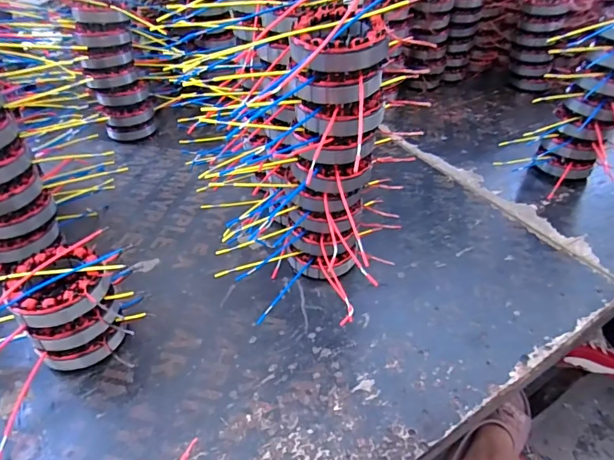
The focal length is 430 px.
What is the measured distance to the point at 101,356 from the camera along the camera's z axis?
431 mm

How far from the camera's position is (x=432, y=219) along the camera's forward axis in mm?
621

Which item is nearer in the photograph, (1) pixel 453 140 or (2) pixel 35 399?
(2) pixel 35 399

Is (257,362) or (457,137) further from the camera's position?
(457,137)

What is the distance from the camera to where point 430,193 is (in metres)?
0.668

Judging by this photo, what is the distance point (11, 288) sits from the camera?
1.286ft

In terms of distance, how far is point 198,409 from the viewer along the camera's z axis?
0.412 m

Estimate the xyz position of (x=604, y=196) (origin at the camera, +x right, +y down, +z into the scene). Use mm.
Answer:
(450, -51, 662)

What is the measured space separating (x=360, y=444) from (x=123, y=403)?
8.87 inches

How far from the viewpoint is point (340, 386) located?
0.430m

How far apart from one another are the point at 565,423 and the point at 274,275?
799mm

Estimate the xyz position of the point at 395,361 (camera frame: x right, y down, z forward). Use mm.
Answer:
(91, 135, 449)

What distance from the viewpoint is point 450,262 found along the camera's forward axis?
1.818ft

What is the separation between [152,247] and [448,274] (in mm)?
385

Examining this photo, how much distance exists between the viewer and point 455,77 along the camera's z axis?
0.981 meters

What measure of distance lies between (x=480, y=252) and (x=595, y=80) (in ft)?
0.951

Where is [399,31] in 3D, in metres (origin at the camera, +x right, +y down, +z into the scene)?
(0.175, -0.376, 0.822)

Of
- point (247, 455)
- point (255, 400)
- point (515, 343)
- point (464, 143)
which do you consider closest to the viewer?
point (247, 455)

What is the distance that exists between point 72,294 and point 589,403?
1071mm

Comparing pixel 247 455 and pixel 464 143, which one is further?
pixel 464 143

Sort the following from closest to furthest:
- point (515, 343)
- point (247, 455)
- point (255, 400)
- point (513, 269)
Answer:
1. point (247, 455)
2. point (255, 400)
3. point (515, 343)
4. point (513, 269)

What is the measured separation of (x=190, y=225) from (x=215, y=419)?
29.3 centimetres

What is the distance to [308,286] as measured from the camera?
0.529m
